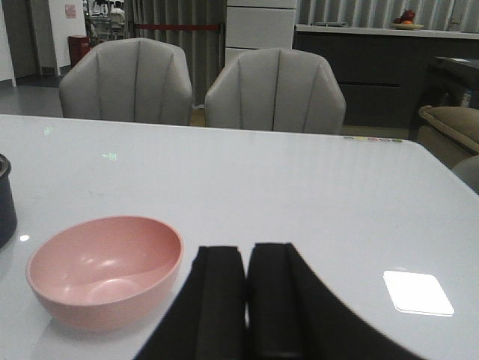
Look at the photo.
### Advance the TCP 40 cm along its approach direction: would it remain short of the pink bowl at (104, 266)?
No

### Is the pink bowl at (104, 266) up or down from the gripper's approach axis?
Down

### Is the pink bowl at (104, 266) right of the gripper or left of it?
Left

